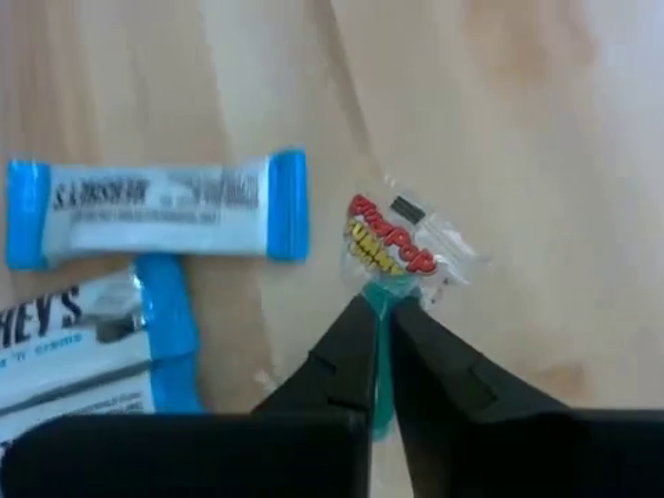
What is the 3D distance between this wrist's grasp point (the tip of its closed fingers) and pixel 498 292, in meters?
0.05

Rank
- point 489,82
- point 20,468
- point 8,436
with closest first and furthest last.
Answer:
point 20,468
point 8,436
point 489,82

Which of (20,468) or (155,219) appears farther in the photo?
(155,219)

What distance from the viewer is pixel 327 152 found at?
152 mm

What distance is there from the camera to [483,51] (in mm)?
159

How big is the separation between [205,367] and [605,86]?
16.3cm

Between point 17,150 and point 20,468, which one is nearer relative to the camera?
point 20,468

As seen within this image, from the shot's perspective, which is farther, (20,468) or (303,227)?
(303,227)

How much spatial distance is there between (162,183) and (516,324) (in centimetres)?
11.4

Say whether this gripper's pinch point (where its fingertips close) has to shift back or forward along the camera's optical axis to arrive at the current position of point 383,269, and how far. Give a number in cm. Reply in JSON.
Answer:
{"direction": "forward", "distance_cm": 2.8}

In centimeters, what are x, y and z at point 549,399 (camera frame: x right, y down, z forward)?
(3.0, 2.1, 6.2)

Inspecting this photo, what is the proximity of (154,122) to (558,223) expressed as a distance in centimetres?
14.0

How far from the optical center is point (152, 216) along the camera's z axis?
0.13 meters

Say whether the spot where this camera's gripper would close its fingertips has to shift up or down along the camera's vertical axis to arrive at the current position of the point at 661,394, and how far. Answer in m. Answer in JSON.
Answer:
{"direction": "down", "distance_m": 0.025}

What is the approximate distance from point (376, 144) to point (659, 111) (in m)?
0.10

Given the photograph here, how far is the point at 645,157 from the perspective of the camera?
146mm

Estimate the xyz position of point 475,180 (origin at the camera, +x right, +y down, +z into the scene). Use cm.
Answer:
(4.7, -2.3, 14.7)

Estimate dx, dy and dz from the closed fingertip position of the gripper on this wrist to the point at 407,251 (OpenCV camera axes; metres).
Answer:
(0.009, -0.017, 0.031)

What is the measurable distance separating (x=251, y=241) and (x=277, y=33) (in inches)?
3.23

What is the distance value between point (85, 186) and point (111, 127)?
3.0cm

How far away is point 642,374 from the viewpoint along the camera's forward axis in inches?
5.09

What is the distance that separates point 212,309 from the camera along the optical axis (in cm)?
14.1

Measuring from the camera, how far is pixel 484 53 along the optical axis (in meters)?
0.16

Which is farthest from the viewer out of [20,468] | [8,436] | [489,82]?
[489,82]

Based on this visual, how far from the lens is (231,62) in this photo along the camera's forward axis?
16.3cm

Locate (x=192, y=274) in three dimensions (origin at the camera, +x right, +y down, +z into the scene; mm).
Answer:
(-44, 8, 144)

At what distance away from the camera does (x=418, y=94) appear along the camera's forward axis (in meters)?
0.16
